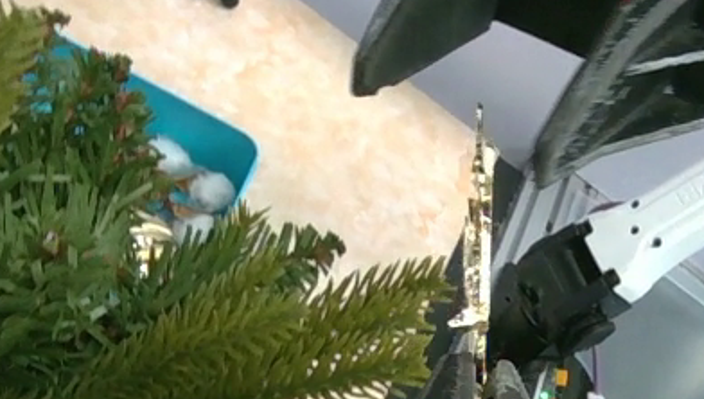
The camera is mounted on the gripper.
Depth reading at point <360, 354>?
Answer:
0.179 m
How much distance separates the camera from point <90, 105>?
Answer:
0.240 m
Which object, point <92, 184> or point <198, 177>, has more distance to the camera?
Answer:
Point <198, 177>
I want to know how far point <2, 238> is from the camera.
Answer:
0.201 m
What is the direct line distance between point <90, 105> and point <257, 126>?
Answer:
0.493 m
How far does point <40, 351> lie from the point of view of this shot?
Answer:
0.203 m
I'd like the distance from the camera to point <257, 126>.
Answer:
0.731 m
